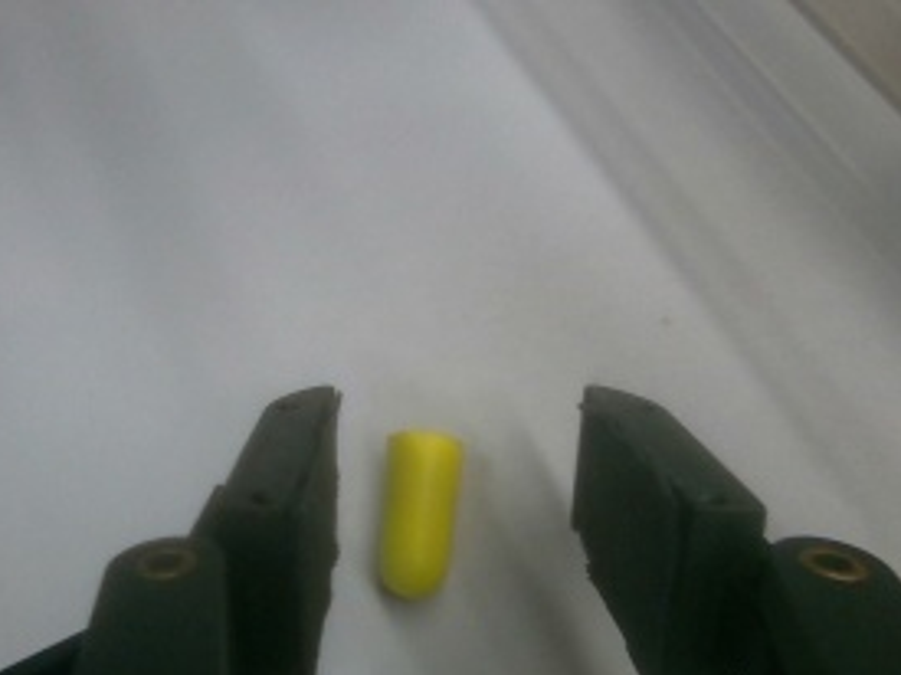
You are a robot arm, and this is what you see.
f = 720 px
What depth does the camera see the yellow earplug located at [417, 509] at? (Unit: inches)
4.2 inches

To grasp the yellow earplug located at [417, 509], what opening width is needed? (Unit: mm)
11 millimeters

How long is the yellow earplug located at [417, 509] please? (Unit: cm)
2.6 centimeters

